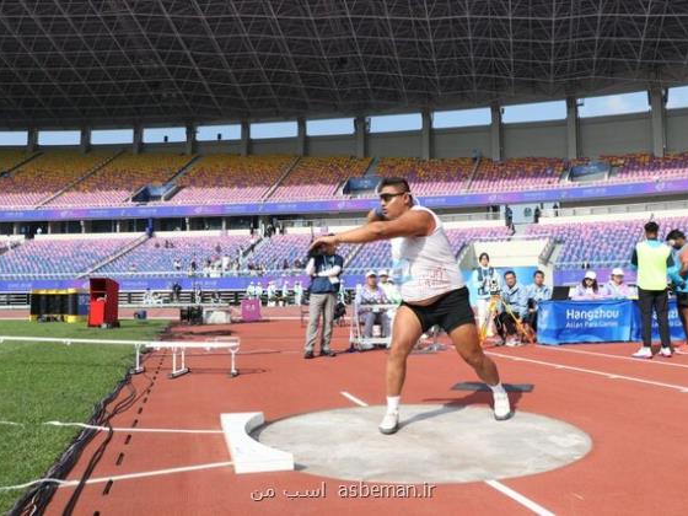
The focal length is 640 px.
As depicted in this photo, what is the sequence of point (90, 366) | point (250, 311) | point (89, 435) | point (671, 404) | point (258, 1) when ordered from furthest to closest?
point (258, 1) > point (250, 311) > point (90, 366) > point (671, 404) > point (89, 435)

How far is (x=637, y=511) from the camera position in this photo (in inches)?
129

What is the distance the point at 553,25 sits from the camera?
34.6m

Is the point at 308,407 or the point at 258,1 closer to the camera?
the point at 308,407

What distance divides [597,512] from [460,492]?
28.2 inches

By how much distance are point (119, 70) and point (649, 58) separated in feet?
116

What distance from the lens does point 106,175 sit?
52.4m

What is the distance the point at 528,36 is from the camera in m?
37.1

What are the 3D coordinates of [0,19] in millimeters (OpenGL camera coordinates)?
(-20419, 14209, -38149)

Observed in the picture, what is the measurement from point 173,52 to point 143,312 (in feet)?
78.6

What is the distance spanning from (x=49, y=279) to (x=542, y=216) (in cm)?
3166

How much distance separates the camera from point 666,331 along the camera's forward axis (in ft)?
31.6

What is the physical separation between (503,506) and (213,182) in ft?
159

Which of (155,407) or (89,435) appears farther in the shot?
(155,407)

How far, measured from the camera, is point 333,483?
3793 millimetres

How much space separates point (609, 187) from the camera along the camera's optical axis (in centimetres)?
4013

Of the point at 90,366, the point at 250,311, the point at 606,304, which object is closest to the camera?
the point at 90,366

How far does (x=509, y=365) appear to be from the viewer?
962cm

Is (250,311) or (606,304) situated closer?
(606,304)

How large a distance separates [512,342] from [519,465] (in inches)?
361

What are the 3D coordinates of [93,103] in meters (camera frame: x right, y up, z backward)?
(-20.17, 12.44, -51.77)

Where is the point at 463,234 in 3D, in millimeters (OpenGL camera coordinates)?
(7531, 1506, -40390)

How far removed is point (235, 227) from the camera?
49328 millimetres
